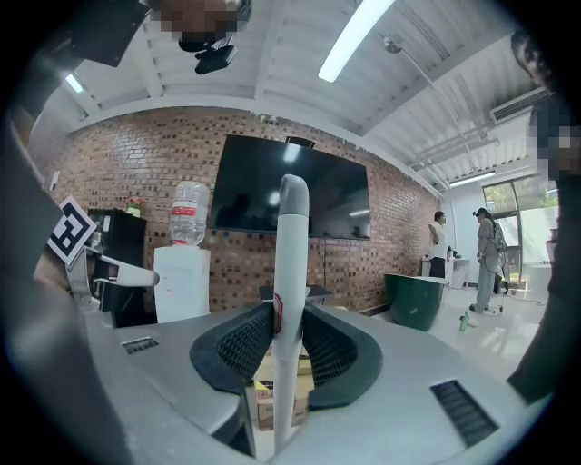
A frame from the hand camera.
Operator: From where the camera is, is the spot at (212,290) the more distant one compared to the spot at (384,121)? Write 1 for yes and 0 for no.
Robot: 0
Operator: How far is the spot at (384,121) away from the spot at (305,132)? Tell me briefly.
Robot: Straight line: 1.31 m.
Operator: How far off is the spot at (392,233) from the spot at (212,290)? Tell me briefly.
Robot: Estimated: 2.61 m.
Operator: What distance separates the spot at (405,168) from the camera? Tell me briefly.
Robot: Around 2.28 m.
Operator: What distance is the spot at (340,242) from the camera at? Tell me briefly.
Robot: About 1.57 m.
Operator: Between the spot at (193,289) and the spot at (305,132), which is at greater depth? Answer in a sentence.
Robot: That would be the spot at (305,132).
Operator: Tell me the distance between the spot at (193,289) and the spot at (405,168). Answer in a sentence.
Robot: They're about 3.93 m apart.
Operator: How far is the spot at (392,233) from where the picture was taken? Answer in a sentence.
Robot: The camera is 1.92 m from the spot at (392,233).
